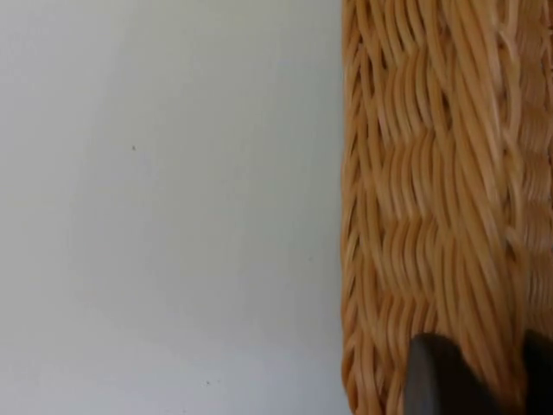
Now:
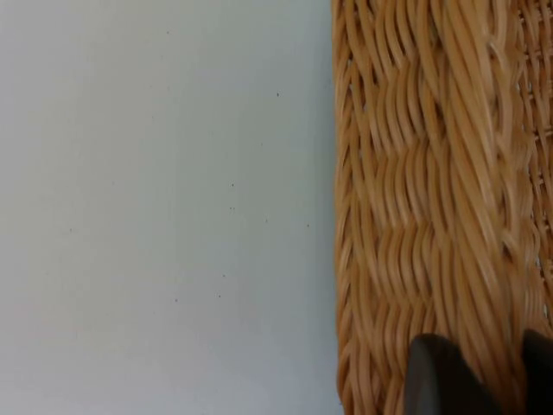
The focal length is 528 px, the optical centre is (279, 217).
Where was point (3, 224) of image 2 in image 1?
[160, 166]
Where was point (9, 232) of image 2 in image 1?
[166, 174]
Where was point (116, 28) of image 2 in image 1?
out of view
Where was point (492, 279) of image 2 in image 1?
moved
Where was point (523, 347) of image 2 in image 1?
on the gripper
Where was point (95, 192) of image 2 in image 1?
[246, 138]
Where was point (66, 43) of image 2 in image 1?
out of view
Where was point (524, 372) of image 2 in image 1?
on the gripper
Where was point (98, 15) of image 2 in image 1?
out of view
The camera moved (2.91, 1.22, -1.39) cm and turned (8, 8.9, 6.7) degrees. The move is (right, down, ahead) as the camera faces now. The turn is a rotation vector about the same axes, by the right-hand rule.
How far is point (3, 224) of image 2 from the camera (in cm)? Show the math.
Match in image 1: (160, 166)
Lens distortion: small
Corrected for the turn = (160, 166) rotated by (-8, -8.9, -6.7) degrees = (69, 259)
Parallax in x = 69 − 3 = 66 px
Pixels from centre = 69 − 279 = -210 px
Depth = (focal length × move right − pixels from centre × move ahead) ÷ parallax = (528 × 2.91 − (-210) × (-1.39)) ÷ 66 = (1536.48 − 291.9) ÷ 66 = 1244.58 ÷ 66 = 18.9 cm
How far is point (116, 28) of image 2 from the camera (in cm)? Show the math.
Match in image 1: out of view, so can't triangulate
Estimated depth ≈ 24.3 cm
